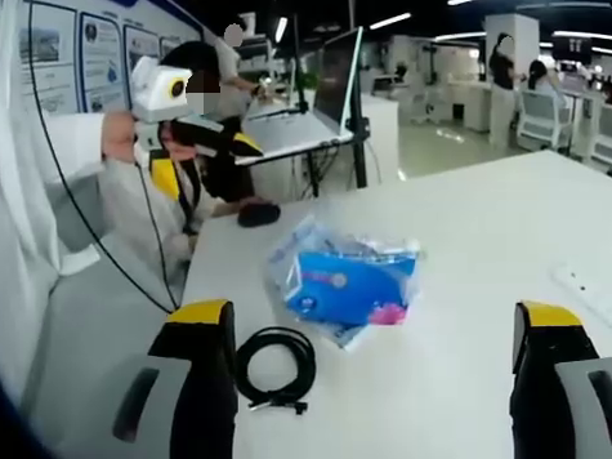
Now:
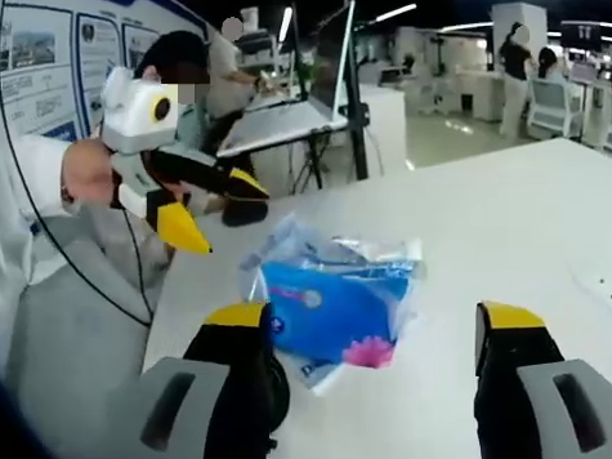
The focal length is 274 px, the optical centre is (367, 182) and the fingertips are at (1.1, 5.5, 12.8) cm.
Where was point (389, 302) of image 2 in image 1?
[400, 279]
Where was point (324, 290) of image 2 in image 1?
[348, 273]
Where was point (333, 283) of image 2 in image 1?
[354, 267]
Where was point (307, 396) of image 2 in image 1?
[339, 354]
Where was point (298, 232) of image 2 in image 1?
[317, 231]
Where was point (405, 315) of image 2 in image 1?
[413, 289]
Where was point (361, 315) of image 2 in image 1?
[378, 290]
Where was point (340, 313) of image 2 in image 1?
[362, 290]
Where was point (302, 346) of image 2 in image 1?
[333, 316]
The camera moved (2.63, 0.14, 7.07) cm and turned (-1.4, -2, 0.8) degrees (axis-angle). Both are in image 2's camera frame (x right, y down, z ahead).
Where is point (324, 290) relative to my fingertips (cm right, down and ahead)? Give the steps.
Same point in image 1: (348, 273)
Lens distortion: too large to triangulate
Depth by eye ≈ 20.5 cm
Right of the camera ≈ -3.5 cm
Down from the camera ≈ 8.7 cm
From the fingertips = (right, down, depth) − fingertips = (-3.5, 8.7, 20.5) − (1.1, 5.5, 12.8) = (-4.6, 3.2, 7.7) cm
Between the fingers? no
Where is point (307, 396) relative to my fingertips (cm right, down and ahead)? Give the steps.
Same point in image 1: (339, 354)
Lens distortion: too large to triangulate
Depth by eye ≈ 19.6 cm
Right of the camera ≈ -5.8 cm
Down from the camera ≈ 20.4 cm
From the fingertips = (right, down, depth) − fingertips = (-5.8, 20.4, 19.6) − (1.1, 5.5, 12.8) = (-6.9, 14.9, 6.8) cm
Between the fingers? no
